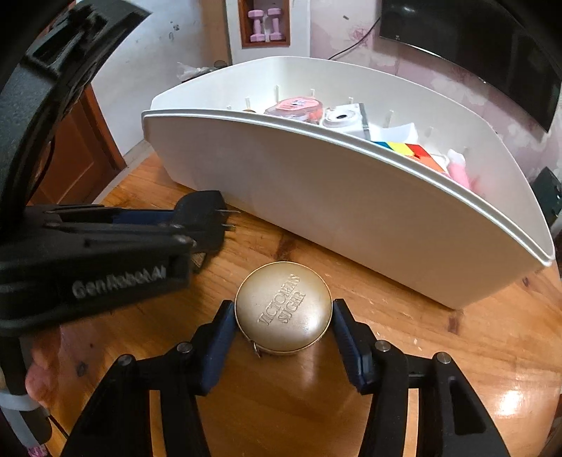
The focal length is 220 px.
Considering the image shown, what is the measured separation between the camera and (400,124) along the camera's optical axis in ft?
0.740

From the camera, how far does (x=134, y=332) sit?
110mm

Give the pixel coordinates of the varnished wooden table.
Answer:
[509, 404]

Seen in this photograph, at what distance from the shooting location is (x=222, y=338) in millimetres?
90

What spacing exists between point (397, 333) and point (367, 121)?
0.193 m

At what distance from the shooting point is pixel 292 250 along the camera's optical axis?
0.143 meters

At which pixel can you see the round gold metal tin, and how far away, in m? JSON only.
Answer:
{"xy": [282, 312], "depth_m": 0.107}

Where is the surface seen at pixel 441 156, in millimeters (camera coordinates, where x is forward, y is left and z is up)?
(215, -209, 122)

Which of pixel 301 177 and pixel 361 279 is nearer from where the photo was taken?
pixel 301 177

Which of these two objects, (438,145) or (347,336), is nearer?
(347,336)

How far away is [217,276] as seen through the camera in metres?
0.133

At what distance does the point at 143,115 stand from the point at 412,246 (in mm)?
198

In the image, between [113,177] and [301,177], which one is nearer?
[301,177]

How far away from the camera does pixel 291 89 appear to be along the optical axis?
26.4 centimetres

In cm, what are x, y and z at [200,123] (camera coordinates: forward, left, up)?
(10.0, 4.7, 7.0)

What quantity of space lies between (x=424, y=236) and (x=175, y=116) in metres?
0.151

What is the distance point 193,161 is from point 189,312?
0.339 feet

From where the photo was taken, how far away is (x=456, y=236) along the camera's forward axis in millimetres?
72

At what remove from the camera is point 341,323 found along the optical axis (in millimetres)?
96
